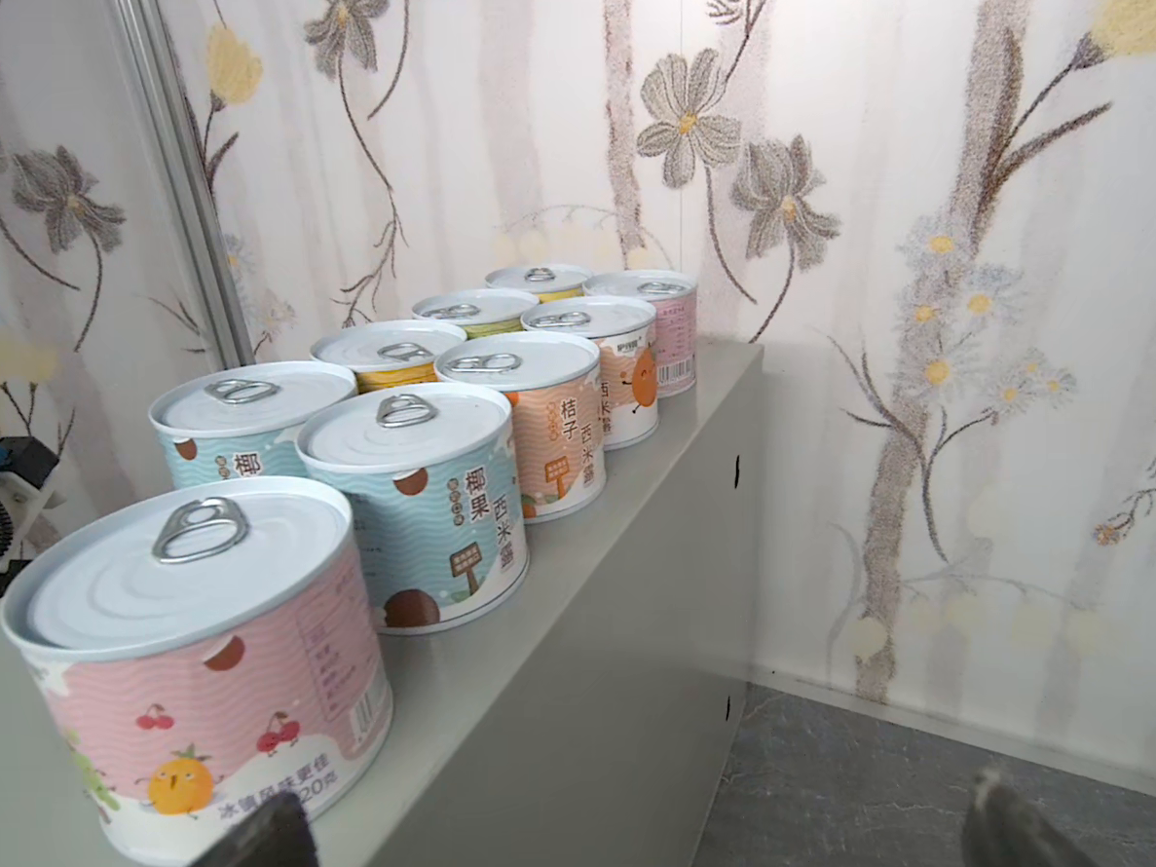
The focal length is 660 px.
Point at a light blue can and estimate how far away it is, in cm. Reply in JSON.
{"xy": [414, 446], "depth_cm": 22.6}
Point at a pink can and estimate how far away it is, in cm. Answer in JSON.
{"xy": [187, 625], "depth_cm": 14.5}
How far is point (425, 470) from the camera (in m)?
0.211
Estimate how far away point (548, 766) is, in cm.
24.6
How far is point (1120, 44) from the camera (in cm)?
44.2
